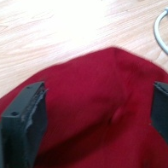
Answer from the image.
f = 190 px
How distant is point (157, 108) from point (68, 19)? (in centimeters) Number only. 21.8
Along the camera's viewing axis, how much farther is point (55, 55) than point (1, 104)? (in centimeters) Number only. 6.1
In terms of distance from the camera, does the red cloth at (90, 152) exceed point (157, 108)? Yep.
